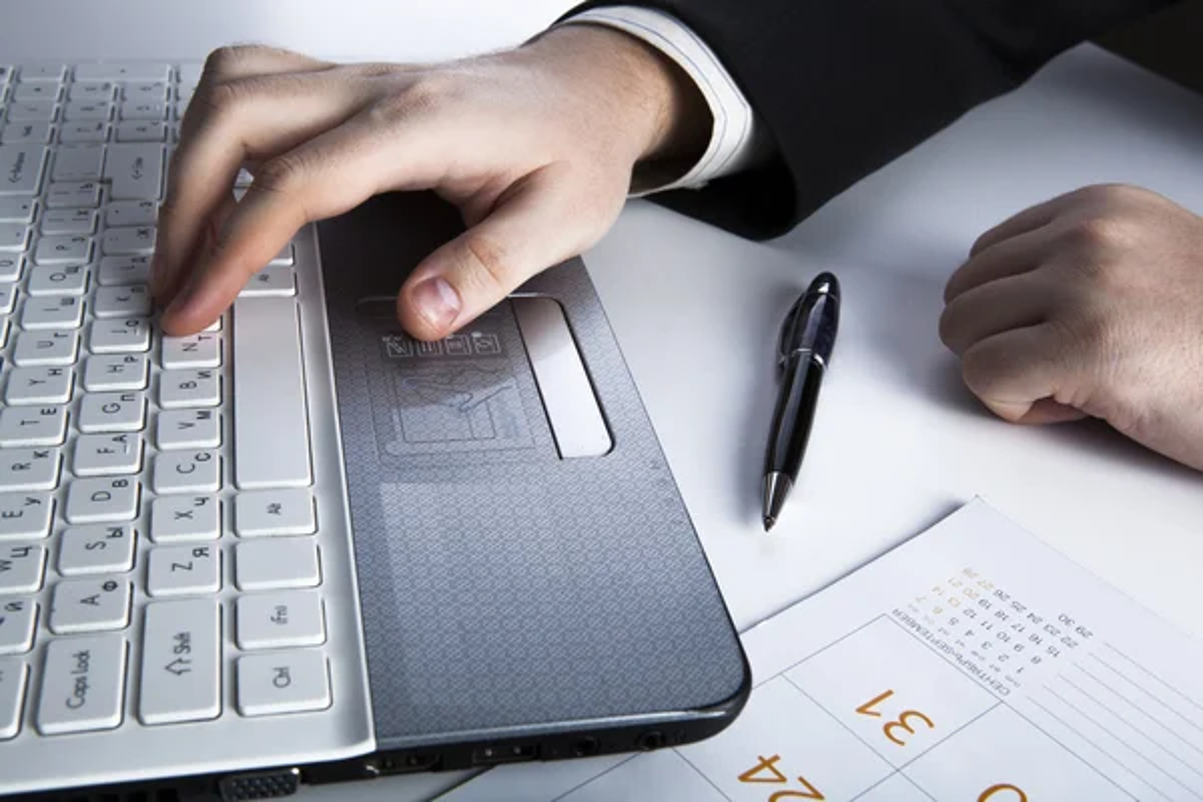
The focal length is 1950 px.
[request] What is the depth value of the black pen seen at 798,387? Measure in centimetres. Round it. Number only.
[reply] 92
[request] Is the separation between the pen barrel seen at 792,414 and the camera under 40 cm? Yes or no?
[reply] No
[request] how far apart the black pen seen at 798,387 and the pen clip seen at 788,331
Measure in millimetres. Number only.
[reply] 49
